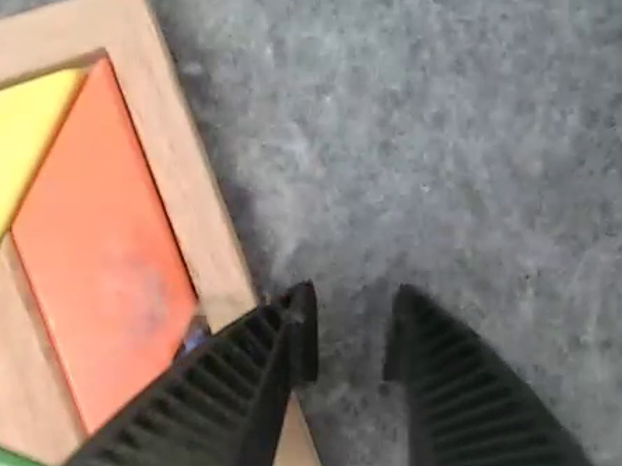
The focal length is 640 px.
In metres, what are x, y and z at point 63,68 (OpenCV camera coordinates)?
(-0.048, -0.032, 0.125)

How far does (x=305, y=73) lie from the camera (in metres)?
0.13

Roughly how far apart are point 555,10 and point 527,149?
0.100ft

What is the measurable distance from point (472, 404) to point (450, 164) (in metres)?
0.05

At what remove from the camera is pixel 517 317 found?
0.13m

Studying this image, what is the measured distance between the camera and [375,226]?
131 millimetres

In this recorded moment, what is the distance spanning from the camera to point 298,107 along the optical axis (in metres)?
0.13

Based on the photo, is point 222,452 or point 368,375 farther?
point 368,375

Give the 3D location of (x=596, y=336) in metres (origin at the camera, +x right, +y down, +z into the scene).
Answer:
(0.060, 0.022, 0.133)

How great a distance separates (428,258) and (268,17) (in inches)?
2.35

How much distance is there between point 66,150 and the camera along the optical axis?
12.3 cm

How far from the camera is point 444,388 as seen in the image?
99mm

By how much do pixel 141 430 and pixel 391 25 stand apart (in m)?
0.09

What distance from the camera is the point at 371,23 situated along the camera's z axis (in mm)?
130

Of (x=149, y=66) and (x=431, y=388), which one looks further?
(x=149, y=66)

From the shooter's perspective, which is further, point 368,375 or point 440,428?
point 368,375

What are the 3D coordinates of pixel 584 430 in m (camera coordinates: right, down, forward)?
(0.057, 0.041, 0.134)

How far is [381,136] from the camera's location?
131 millimetres

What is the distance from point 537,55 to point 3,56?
10.7 cm

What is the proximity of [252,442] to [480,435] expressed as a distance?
0.03m

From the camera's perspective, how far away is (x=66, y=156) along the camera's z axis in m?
0.12
